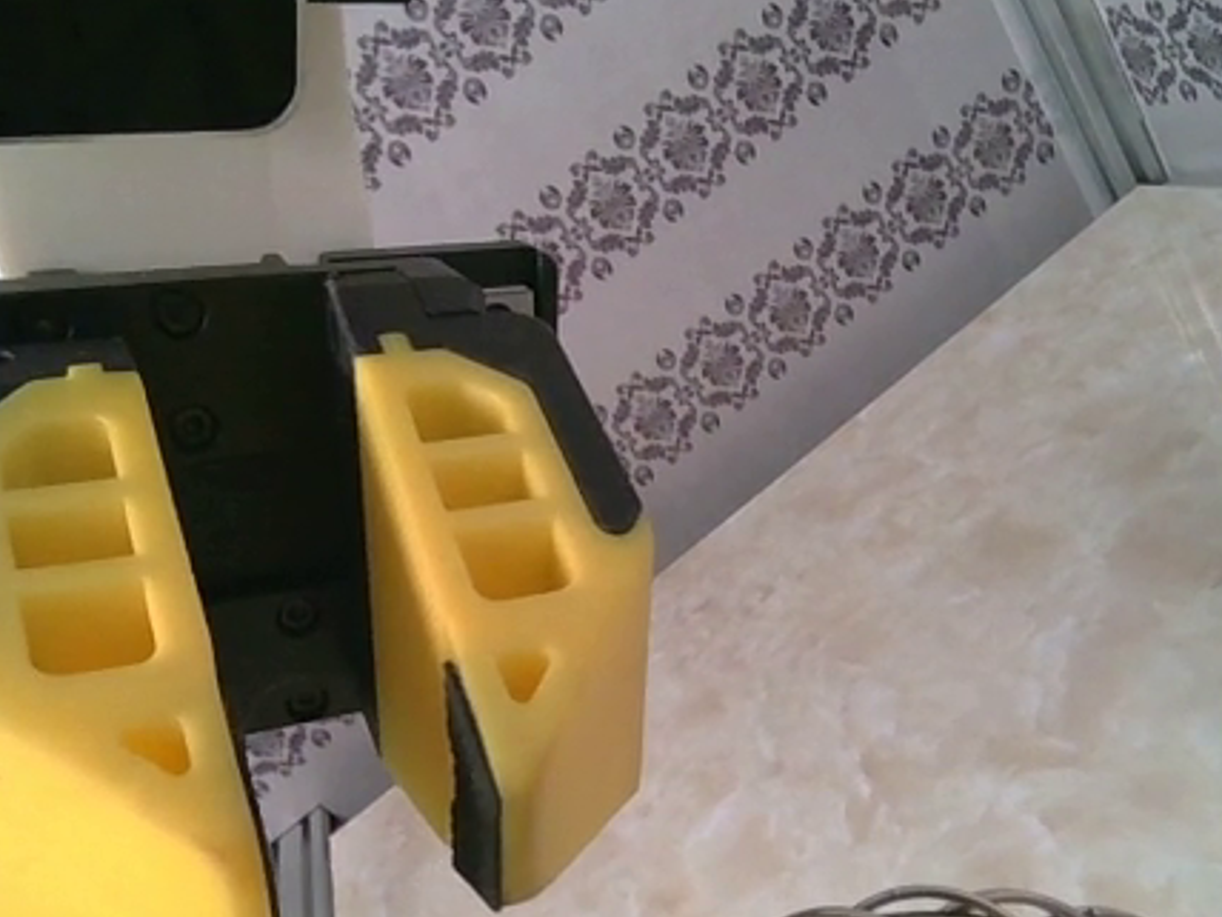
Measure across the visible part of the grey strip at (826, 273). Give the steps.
Physical span ~ 6.5 cm
Edges: (800, 240), (857, 311)
Span in pixels = sqrt((857 - 800)**2 + (311 - 240)**2) = 91 px
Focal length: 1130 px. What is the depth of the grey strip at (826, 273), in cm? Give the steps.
Depth = focal length * physical span / span in pixels = 1130 * 6.5 / 91 = 80.7 cm
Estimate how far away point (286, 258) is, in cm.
15.4
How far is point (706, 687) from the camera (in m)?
0.629
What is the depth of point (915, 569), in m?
0.590
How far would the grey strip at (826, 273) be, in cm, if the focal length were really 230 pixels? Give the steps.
Depth = focal length * physical span / span in pixels = 230 * 6.5 / 91 = 16.4 cm
